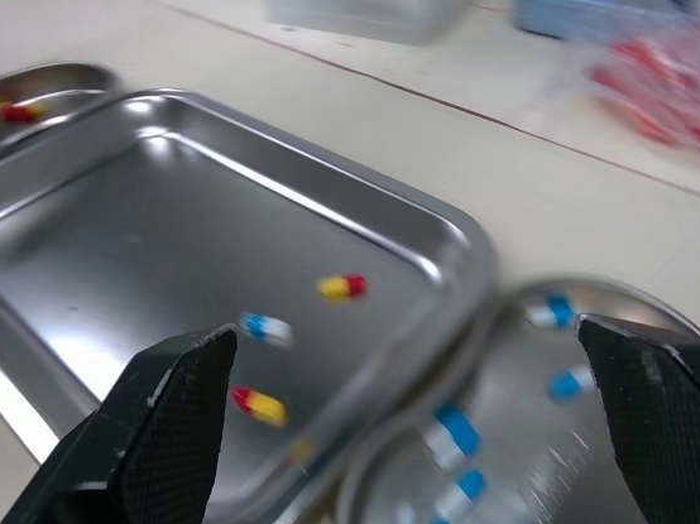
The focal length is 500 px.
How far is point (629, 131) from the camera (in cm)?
33.1
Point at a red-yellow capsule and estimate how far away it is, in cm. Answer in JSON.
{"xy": [267, 409], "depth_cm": 21.0}
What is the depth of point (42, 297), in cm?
26.6
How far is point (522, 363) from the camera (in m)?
0.214
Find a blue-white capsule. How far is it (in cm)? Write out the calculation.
Position in the image: (458, 499)
Opposite edges: (440, 517), (482, 475)
Apparent span = sqrt((482 - 440)^2 + (517 - 475)^2) = 59 px
Physical span ≈ 2.2 cm
Depth = focal length * physical span / apparent span = 500 * 2.2 / 59 = 18.6 cm
